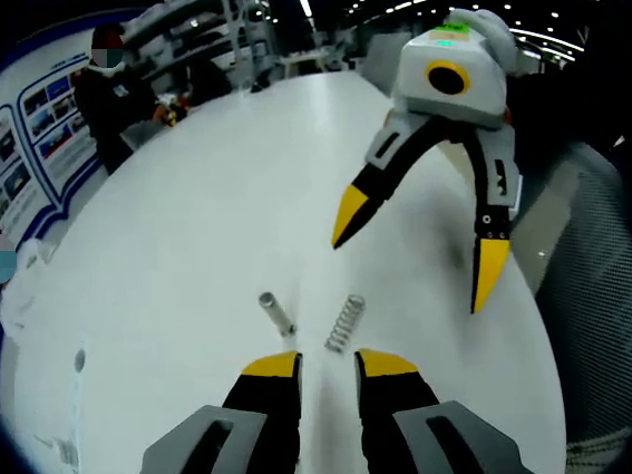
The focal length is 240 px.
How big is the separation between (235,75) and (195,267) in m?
2.202

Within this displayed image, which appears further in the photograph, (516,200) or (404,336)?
(404,336)

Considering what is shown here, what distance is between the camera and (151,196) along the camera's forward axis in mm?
445

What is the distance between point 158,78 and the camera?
187.4 cm

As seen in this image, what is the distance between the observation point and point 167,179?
1.605 feet

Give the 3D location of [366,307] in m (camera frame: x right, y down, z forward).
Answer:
(0.045, 0.063, 0.203)

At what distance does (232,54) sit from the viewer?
2411 millimetres

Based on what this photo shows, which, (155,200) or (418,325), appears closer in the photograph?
(418,325)

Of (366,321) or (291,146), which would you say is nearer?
(366,321)

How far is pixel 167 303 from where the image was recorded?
23.7cm

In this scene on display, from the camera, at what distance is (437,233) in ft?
0.806

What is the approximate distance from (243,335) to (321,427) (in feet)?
0.362

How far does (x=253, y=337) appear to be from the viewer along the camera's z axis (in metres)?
0.199

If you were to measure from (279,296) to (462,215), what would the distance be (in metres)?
0.239

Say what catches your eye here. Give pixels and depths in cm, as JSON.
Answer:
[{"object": "pin", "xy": [275, 315], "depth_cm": 16.6}]

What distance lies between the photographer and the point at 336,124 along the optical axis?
1.690 feet

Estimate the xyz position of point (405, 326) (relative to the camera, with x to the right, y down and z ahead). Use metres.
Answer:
(0.077, 0.077, 0.183)

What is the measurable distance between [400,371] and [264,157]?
0.442m
